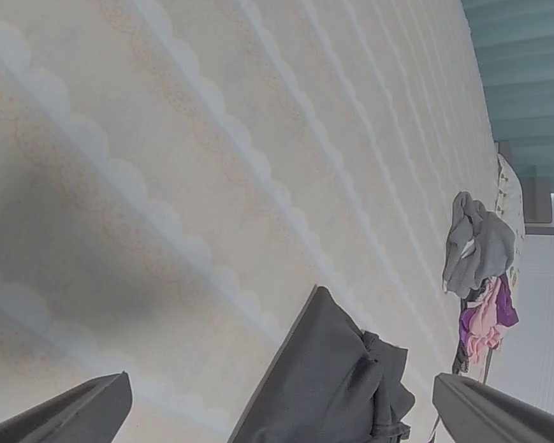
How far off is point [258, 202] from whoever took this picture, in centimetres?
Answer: 23.0 centimetres
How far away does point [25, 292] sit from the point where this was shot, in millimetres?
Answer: 123 millimetres
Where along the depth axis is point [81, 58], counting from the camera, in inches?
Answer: 5.4 inches
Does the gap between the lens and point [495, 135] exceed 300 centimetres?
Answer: nope
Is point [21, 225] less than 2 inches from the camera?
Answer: nope
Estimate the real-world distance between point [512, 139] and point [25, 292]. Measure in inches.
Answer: 80.8 inches
